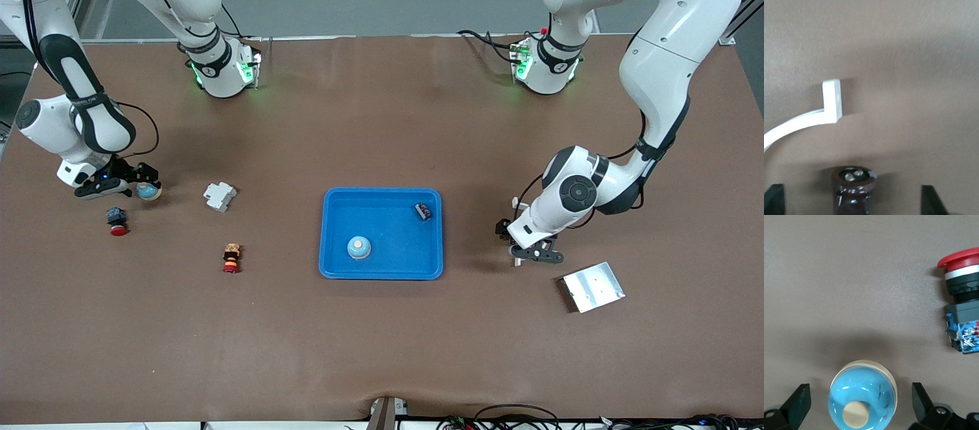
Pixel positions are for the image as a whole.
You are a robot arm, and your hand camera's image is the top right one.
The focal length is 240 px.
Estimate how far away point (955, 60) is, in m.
0.16
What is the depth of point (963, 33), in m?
0.16
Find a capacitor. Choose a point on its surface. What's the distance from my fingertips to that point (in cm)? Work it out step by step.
Where the fingertips would meet: at (852, 198), depth: about 16.4 cm
Capacitor: at (851, 208), depth: about 15.1 cm
Forward = object depth - fingertip depth = 15.1 - 16.4 = -1.3 cm
Right of the fingertips: about 0.0 cm
Down from the fingertips: about 0.1 cm
Total distance = sqrt(forward^2 + right^2 + down^2) = sqrt((-1.3)^2 + 0.0^2 + 0.1^2) = 1.3 cm
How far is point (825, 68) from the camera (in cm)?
16.2
